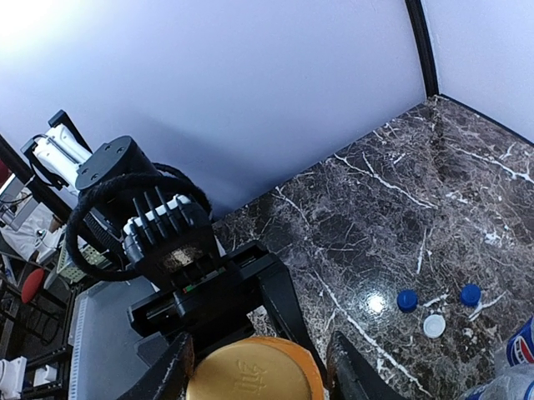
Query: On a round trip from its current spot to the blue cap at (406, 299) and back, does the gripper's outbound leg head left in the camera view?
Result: no
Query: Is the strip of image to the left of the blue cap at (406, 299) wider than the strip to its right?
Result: yes
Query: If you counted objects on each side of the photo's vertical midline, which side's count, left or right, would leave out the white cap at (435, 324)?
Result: left
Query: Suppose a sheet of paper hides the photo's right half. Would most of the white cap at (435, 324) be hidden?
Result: yes
